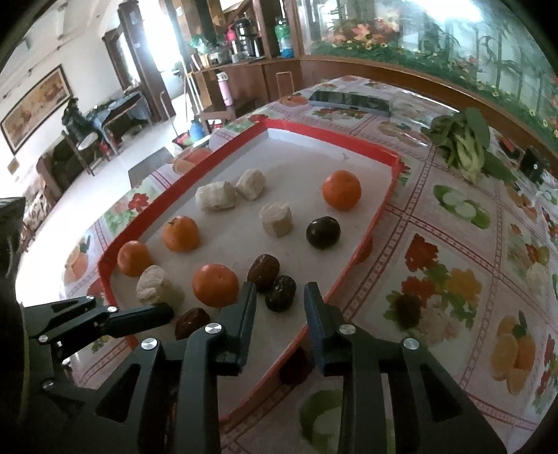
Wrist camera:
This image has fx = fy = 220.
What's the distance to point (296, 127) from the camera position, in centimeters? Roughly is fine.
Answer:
approx. 26 centimeters
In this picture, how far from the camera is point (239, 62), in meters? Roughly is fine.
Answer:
approx. 1.12 meters
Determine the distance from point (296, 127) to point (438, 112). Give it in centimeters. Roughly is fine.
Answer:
approx. 36 centimeters
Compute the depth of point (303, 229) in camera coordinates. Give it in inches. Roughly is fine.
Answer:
approx. 7 inches
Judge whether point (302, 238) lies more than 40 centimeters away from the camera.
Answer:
no
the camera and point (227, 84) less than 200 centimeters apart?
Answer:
yes
